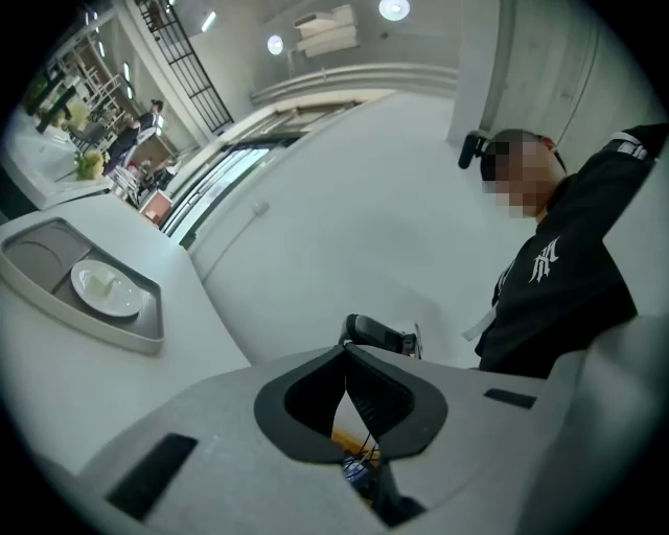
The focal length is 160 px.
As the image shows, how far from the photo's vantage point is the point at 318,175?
0.918 meters

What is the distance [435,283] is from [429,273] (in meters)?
0.044

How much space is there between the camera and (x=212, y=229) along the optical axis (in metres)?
0.907

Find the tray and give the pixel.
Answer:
(124, 328)

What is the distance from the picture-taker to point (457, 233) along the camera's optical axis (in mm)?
568

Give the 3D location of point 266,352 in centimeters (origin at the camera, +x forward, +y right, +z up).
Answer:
(51.4, -27.0, -32.2)

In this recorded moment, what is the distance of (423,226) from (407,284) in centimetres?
27.9

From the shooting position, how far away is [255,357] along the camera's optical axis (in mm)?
510

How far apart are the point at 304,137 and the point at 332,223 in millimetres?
1119

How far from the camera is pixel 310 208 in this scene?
79.3cm

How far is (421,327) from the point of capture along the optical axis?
0.455 metres

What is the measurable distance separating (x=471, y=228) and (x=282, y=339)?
90.4cm

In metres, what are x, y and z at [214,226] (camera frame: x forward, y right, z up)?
(0.913, -0.858, 0.280)

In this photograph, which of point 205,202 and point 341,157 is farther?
point 205,202

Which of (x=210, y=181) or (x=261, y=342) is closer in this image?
(x=261, y=342)

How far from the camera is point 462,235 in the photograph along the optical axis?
22.02 inches

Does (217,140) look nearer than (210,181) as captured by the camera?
No

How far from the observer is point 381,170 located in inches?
32.41
